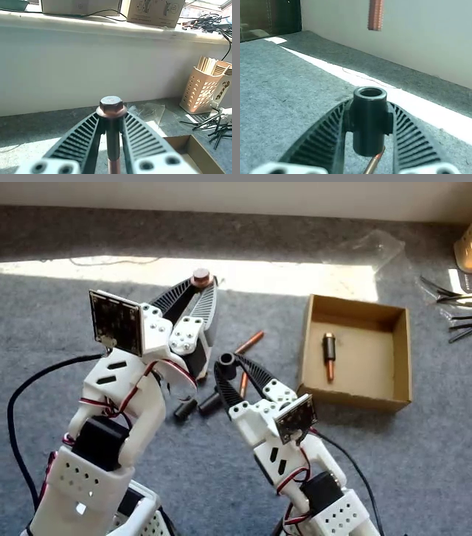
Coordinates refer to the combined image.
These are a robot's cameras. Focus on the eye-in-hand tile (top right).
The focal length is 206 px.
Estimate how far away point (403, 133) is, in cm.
9.7
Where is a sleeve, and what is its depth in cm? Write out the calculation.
Location: (367, 121)
Endpoints: (369, 156), (372, 87)
Size in the image = √((372 − 369)² + (156 − 87)²) = 69 px
Real size ≈ 4.0 cm
Depth = focal length × real size ÷ size in the image = 206 × 4.0 ÷ 69 = 11.9 cm
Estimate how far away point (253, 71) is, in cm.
46.5
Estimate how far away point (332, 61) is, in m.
0.545
